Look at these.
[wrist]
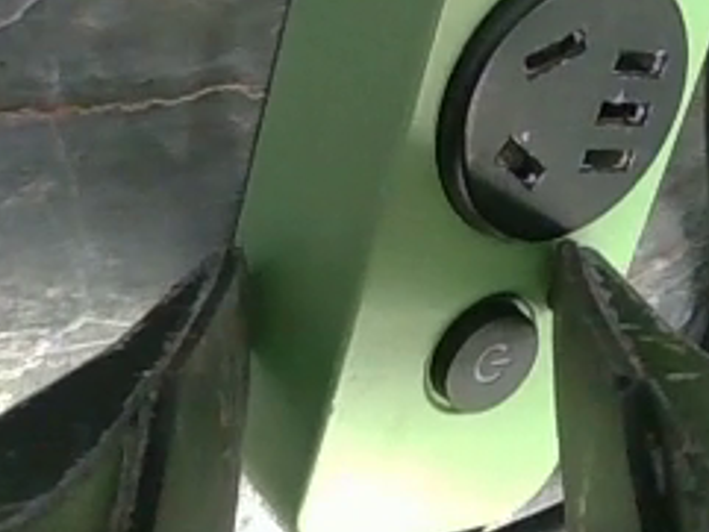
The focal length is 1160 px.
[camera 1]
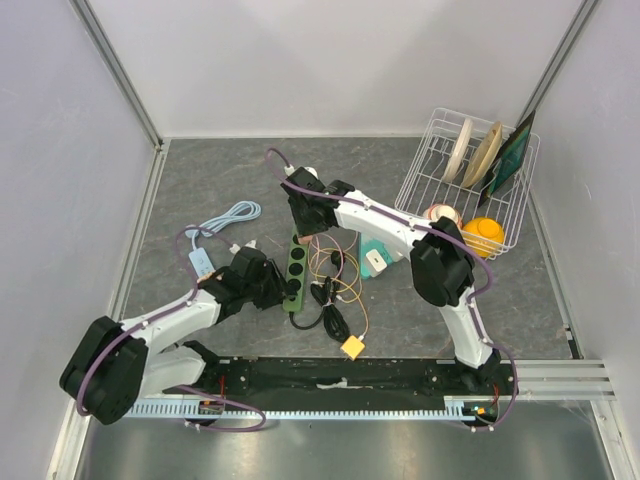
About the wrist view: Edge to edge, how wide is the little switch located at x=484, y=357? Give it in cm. 1.5
